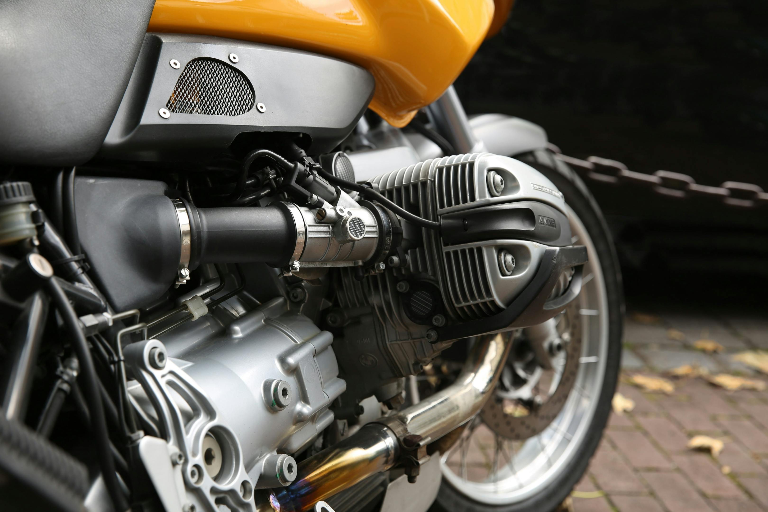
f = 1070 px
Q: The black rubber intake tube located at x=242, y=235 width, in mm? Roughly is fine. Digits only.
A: 60
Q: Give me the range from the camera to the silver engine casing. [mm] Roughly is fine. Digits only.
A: 1148
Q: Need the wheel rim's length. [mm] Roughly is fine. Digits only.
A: 476
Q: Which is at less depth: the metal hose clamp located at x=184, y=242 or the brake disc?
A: metal hose clamp
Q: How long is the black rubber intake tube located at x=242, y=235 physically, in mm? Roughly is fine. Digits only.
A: 112
